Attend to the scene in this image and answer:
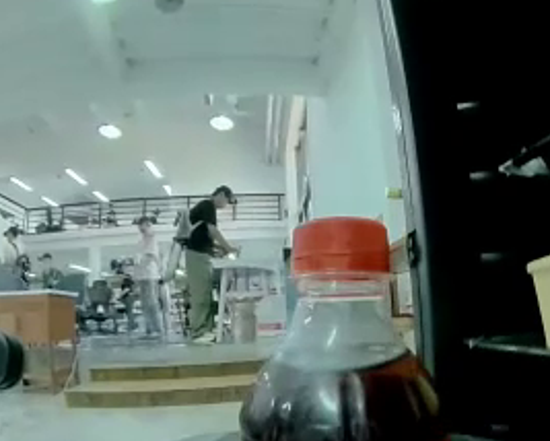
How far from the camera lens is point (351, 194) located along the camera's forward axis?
6.992 feet

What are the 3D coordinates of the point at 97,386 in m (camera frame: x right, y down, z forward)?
(-1.156, 0.961, 1.720)

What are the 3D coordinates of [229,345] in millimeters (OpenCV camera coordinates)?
(-385, 962, 2358)

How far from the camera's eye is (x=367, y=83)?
70.98 inches

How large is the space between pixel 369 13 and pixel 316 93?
3.678 ft

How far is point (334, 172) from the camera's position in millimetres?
2587

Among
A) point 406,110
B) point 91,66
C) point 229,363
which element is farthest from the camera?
point 91,66

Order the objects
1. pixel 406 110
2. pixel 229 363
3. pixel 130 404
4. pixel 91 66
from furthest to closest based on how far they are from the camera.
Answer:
pixel 91 66 → pixel 229 363 → pixel 130 404 → pixel 406 110

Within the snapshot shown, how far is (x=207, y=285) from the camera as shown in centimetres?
291.7

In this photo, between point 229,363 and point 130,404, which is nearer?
point 130,404

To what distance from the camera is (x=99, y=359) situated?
2.068m

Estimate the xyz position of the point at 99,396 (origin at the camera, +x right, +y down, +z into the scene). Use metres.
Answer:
(-1.062, 0.947, 1.574)

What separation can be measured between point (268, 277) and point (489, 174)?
252.5 centimetres

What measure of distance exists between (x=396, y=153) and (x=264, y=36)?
1.784 metres

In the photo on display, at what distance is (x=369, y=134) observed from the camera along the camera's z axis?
1763 millimetres

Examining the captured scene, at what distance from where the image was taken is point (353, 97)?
2.092 meters

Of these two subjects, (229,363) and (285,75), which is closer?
(229,363)

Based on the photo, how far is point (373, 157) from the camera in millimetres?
1692

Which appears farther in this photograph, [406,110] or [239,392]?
[239,392]

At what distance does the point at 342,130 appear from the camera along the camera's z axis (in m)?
2.342

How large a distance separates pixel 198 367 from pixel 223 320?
29.18 inches

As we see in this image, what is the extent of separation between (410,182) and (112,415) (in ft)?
6.030

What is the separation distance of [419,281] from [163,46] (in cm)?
311.4
